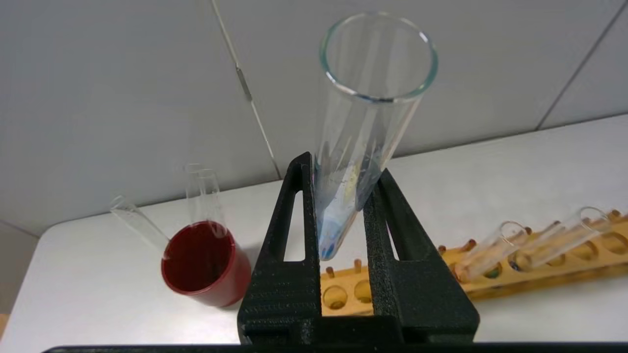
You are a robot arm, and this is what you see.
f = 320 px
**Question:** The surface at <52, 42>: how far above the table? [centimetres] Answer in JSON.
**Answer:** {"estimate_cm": 27.5}

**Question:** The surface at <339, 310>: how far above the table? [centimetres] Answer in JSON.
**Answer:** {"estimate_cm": 8.8}

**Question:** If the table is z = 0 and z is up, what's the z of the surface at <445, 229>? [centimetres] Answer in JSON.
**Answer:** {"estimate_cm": 0.0}

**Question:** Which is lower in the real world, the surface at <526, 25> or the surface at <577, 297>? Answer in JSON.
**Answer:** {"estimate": "surface at <577, 297>"}

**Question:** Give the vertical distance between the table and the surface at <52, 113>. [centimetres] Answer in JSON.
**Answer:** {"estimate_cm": 20.6}

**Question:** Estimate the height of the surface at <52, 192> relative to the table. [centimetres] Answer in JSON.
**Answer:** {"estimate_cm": 8.3}

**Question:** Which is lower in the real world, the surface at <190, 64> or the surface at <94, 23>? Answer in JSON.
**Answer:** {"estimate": "surface at <190, 64>"}

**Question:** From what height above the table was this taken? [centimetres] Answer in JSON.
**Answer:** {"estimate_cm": 40.9}

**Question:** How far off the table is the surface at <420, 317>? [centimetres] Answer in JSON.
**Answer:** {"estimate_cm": 33.4}

